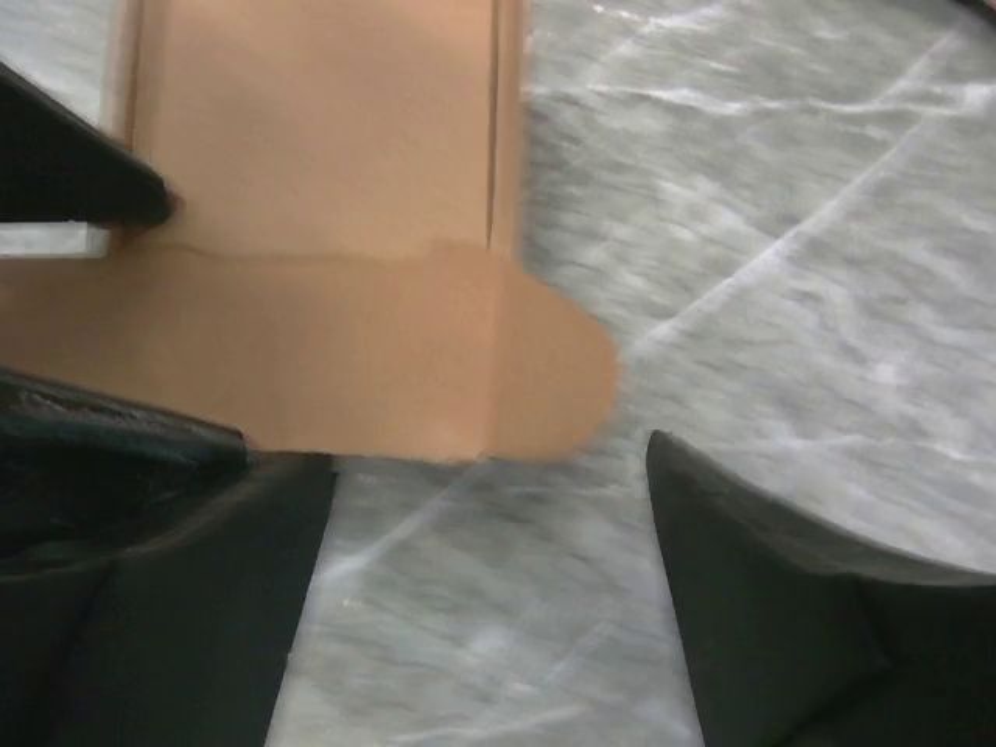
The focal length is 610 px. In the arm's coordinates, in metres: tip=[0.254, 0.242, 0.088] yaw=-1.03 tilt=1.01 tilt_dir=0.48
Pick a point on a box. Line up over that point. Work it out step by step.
Box: at (333, 299)
Going straight down, the gripper lands at: (487, 446)
Gap right in the image ≈ -0.038 m
Gap up in the image ≈ 0.036 m
Image right, in the arm's axes = (cos(yaw), sin(yaw)) = (cos(-1.03), sin(-1.03)) = (0.515, -0.857)
Image up, in the arm's axes = (-sin(yaw), cos(yaw)) = (0.857, 0.515)
Move = gap right * image right + gap up * image up = -0.038 * (0.515, -0.857) + 0.036 * (0.857, 0.515) = (0.011, 0.051) m
New position = tip + move = (0.254, 0.242) + (0.011, 0.051) = (0.265, 0.293) m
Length of the move = sqrt(0.011^2 + 0.051^2) = 0.052 m
Lined up before the move (within 0.02 m)? 0.052 >= 0.02, so no
